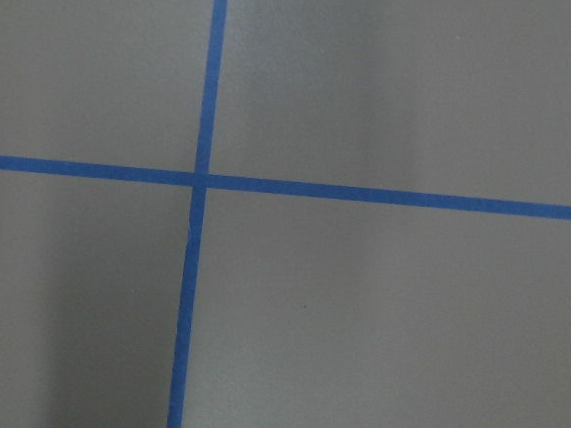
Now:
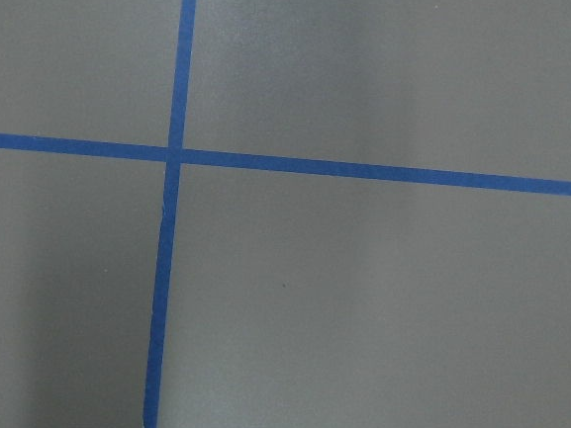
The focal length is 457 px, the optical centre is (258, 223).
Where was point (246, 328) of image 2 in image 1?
[267, 348]
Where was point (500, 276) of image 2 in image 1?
[512, 301]
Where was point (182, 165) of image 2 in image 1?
[208, 190]
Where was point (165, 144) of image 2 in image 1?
[192, 170]
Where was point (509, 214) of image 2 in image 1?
[521, 241]
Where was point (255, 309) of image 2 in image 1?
[276, 330]
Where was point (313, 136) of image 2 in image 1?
[333, 164]
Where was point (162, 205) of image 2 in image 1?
[188, 228]
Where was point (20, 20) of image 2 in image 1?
[54, 48]
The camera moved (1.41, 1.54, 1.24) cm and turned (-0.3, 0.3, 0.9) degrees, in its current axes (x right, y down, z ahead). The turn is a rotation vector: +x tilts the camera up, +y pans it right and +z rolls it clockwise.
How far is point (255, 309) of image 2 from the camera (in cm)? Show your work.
Same point in image 1: (276, 330)
Lens distortion: small
Without the rotation = (276, 330) rotated by (0.3, -0.3, -0.9) degrees = (275, 327)
Parallax in x = 275 - 255 = 20 px
Pixels from centre = 275 - 258 = 17 px
Depth = (focal length * move right - pixels from centre * move ahead) / parallax = (457 * 1.41 - 17 * 1.24) / 20 = (644.37 - 21.08) / 20 = 623.29 / 20 = 31.2 cm
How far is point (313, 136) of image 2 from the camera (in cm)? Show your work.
Same point in image 1: (333, 164)
Lens distortion: small
Without the rotation = (333, 164) rotated by (0.3, -0.3, -0.9) degrees = (330, 160)
Parallax in y = 160 - 136 = 24 px
Pixels from centre = 160 - 223 = -63 px
Depth = (focal length * move down - pixels from centre * move ahead) / parallax = (457 * 1.54 - (-63) * 1.24) / 24 = (703.78 - (-78.12)) / 24 = 781.9 / 24 = 32.6 cm
